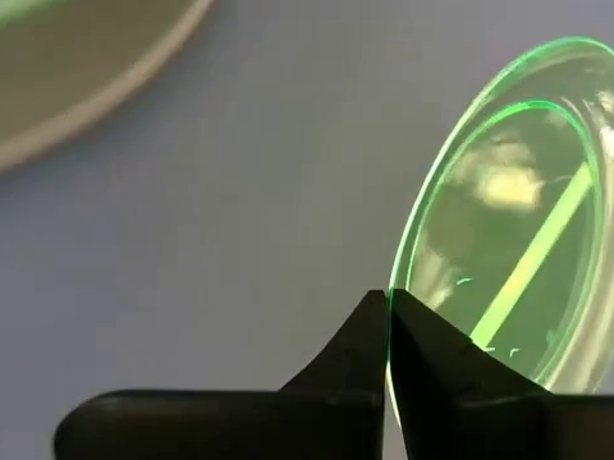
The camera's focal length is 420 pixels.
I'd like the distance from the camera to point 383,245. (Unit: centimeters) 15.9 cm.
For this image, is point 101,212 less than 20 cm away from the camera? Yes.
point 195,65 further than 6 cm from cam Yes.
does the camera sit more than 26 cm from point 163,297 No.
Work out how far point 386,334 is from the camera's viewpoint. (Unit: centimeters) 7.7 cm.
Tell me the distance between the camera and point 19,335. (Unit: centimeters) 11.4 cm.
How far into the scene is point 131,95, counting from the camera (centimeters)? 12.8 cm.
